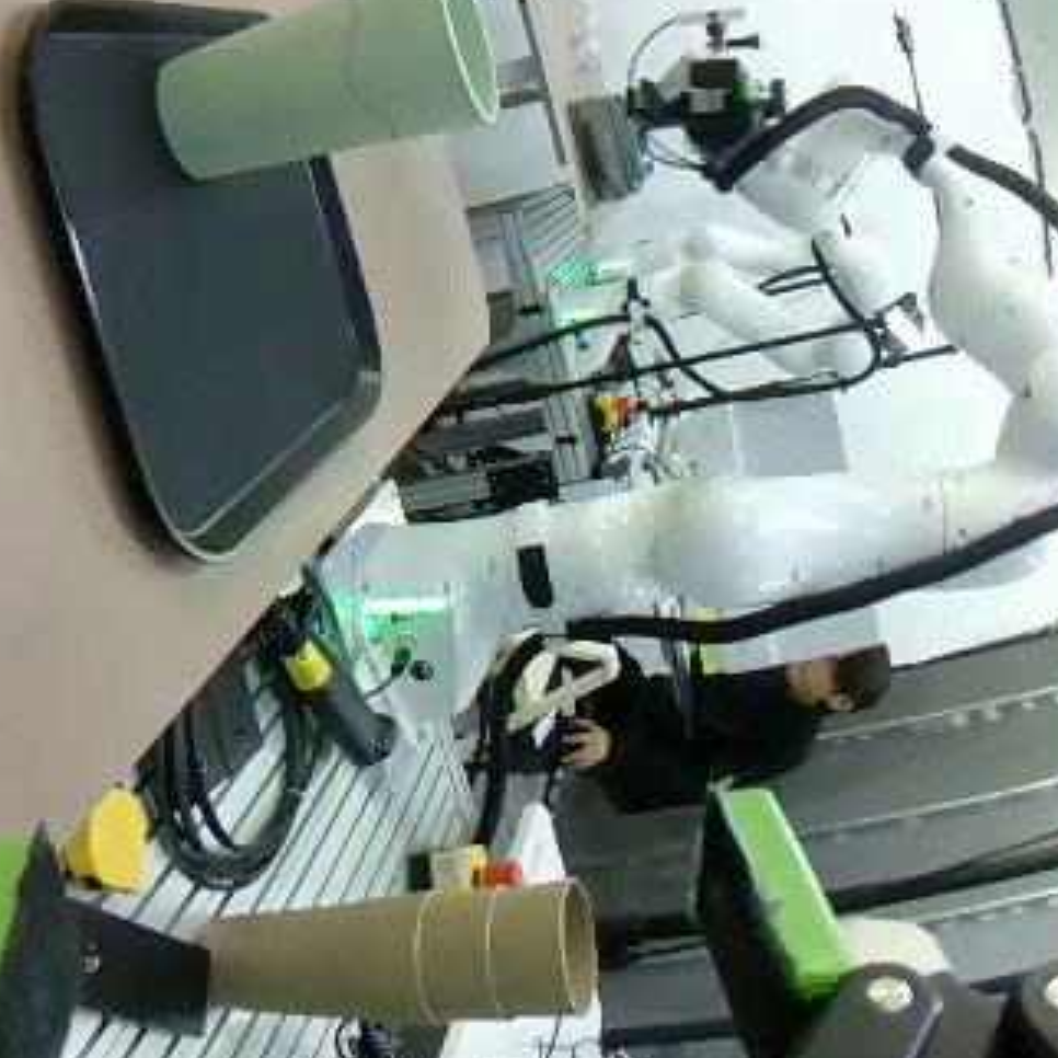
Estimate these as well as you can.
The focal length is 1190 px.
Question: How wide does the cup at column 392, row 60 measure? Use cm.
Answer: 6.8 cm

